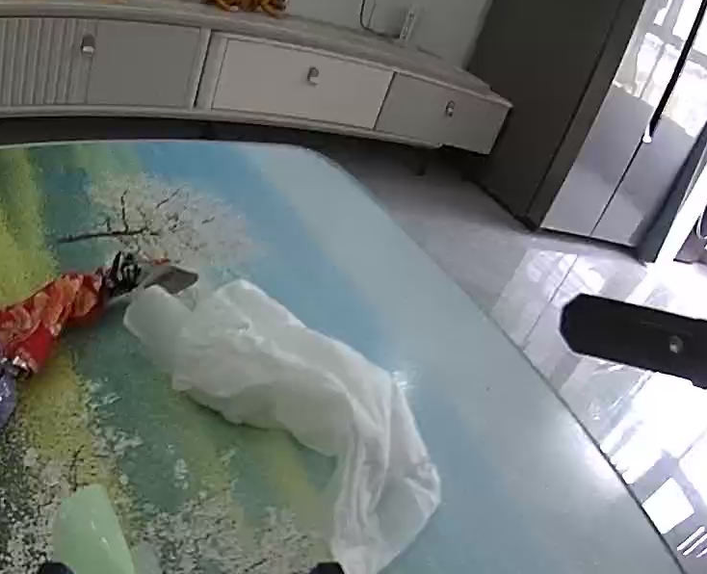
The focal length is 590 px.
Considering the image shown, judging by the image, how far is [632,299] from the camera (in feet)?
7.151

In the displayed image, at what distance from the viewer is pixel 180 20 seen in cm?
135.0

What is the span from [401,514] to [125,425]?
118 millimetres

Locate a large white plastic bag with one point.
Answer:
[296, 390]

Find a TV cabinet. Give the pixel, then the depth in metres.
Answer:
(219, 72), 1.511 metres

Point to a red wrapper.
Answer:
(45, 324)

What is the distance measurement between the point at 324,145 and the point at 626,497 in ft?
6.010

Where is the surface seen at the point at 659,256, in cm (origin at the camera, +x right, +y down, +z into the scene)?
(157.1, -23.5, 273.8)

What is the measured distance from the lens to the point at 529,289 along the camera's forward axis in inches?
68.60

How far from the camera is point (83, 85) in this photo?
1301 millimetres

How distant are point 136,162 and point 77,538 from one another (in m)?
0.315

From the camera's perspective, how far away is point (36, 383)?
8.31 inches

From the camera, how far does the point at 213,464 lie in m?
0.215

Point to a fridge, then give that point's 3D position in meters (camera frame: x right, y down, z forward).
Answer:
(625, 40), at (0.977, -0.876, 1.769)

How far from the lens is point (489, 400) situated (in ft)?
1.061

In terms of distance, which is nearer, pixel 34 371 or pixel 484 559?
pixel 34 371

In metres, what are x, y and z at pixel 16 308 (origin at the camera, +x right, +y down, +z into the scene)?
(-0.141, 0.005, 0.222)

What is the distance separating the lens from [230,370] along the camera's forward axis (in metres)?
0.223

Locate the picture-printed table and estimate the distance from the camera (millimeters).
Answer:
[536, 542], 251 millimeters

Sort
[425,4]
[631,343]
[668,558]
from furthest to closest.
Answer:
1. [425,4]
2. [668,558]
3. [631,343]

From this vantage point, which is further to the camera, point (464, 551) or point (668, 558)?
point (668, 558)

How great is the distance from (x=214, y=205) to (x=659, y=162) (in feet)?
8.180
